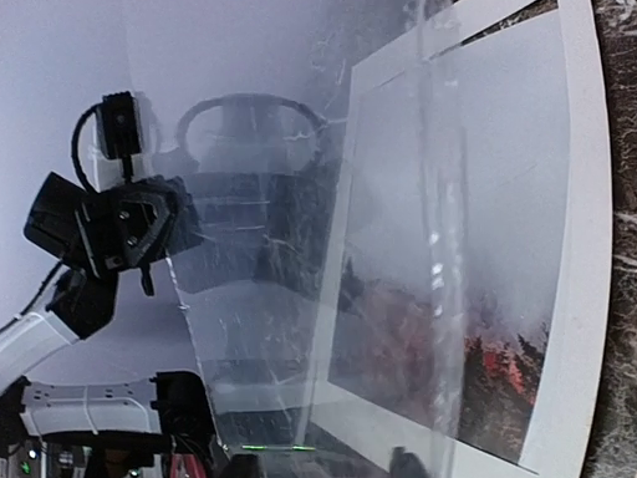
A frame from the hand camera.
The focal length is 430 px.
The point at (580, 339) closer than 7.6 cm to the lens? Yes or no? No
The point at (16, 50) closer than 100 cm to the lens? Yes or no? Yes
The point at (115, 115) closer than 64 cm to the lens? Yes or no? Yes
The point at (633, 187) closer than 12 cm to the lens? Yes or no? No
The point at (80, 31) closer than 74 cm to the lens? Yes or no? Yes
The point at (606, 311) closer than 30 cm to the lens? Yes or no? Yes
